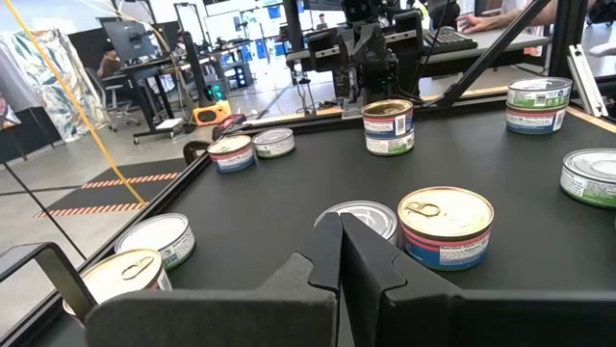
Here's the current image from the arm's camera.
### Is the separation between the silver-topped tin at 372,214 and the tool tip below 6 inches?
no

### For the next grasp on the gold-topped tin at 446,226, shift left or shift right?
right

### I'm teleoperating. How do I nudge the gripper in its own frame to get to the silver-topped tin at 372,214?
right: 2.2 inches, then down: 3.8 inches, then forward: 8.1 inches

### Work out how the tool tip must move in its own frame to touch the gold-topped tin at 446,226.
right: 4.4 inches, then down: 3.3 inches, then forward: 6.0 inches

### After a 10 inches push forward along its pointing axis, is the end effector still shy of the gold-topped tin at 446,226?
no

